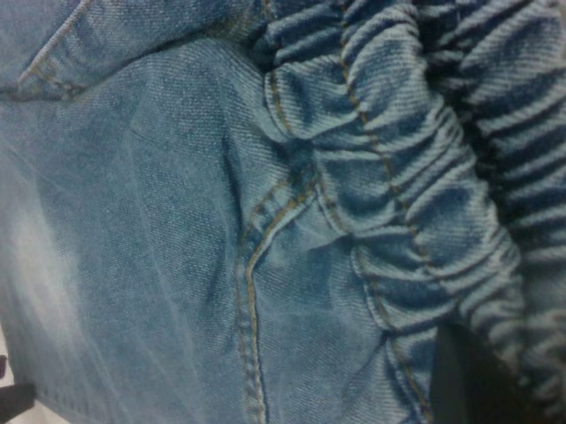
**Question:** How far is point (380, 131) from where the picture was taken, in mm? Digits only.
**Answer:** 110

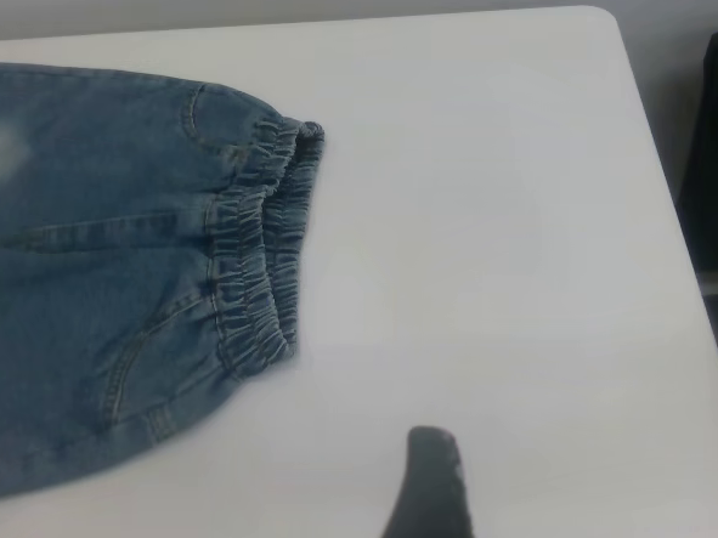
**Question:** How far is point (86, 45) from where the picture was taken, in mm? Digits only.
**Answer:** 742

